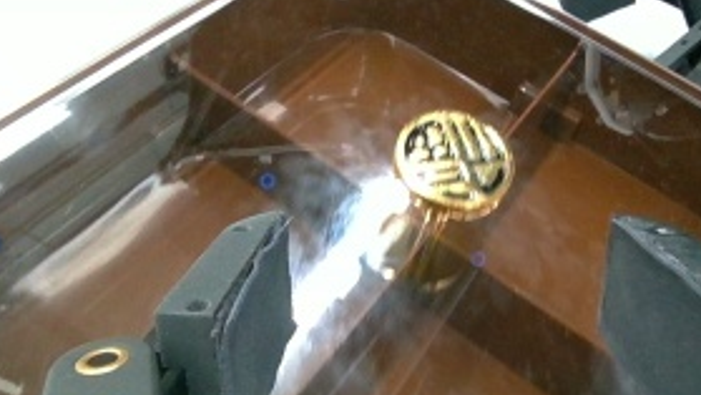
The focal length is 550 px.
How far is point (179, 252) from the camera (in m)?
0.216
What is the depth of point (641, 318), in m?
0.089
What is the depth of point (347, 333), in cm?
20.6
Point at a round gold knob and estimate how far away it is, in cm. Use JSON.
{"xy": [451, 162], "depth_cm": 14.9}
